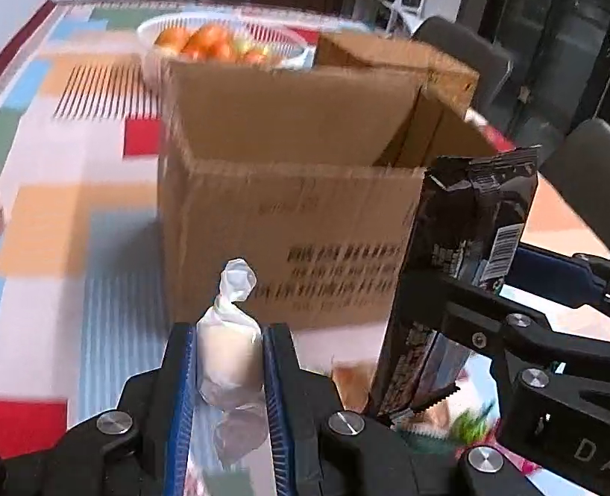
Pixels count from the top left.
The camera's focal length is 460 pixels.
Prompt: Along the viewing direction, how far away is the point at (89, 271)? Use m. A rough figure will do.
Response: 0.34 m or so.

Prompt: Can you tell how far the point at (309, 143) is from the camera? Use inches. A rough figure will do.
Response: Estimated at 16 in.

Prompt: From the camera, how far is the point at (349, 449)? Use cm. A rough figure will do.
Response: The point at (349, 449) sits about 8 cm away.

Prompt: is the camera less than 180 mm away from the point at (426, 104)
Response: No.

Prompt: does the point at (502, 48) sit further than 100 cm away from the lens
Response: Yes.

